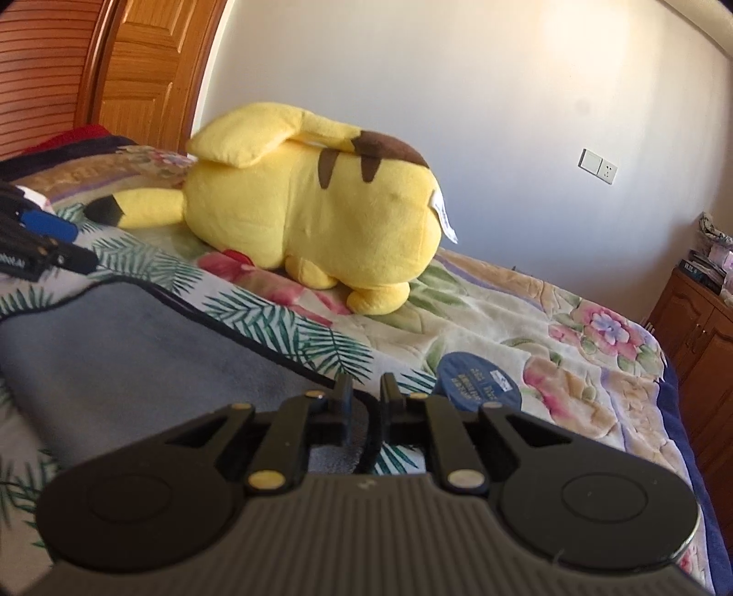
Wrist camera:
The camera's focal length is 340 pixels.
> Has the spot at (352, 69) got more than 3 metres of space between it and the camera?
no
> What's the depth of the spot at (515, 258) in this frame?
1.299 metres
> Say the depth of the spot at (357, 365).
0.298 metres
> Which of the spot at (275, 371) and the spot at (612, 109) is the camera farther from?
the spot at (612, 109)
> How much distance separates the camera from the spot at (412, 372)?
0.309 metres
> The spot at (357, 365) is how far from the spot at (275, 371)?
0.078 metres
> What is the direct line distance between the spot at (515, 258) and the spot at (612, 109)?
0.788 metres
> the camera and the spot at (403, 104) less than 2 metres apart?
yes
